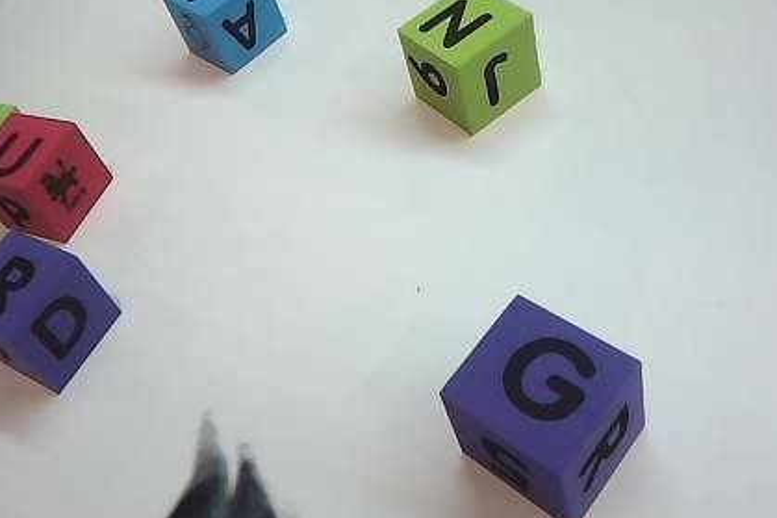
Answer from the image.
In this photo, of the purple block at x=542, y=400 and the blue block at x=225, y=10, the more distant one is the blue block.
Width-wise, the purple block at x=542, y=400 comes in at 0.066 m.
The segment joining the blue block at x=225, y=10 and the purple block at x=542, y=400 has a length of 0.316 m.
